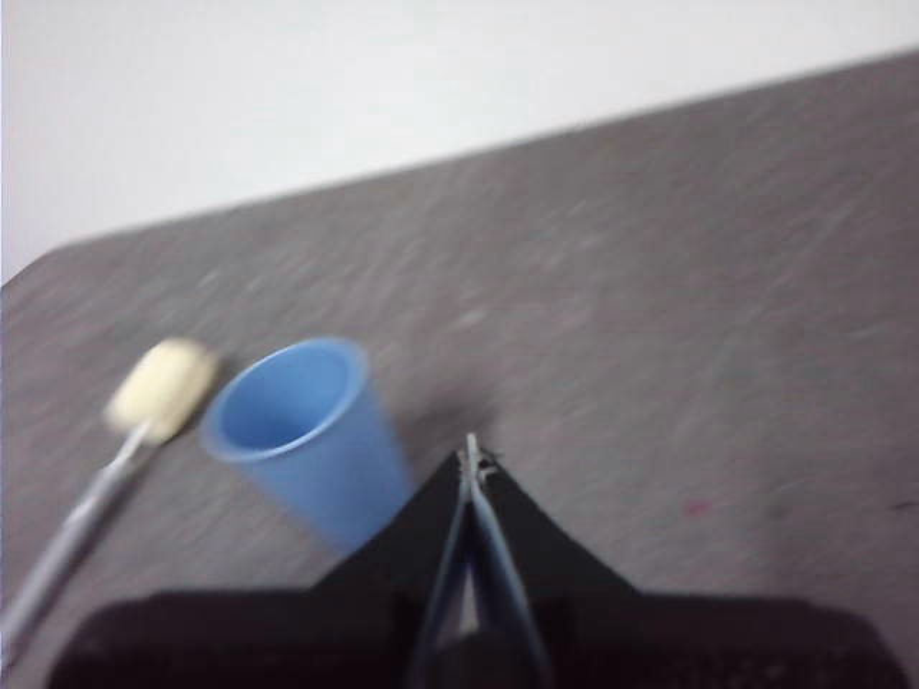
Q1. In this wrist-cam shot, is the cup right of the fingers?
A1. no

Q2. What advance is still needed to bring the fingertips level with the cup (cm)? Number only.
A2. 21.3

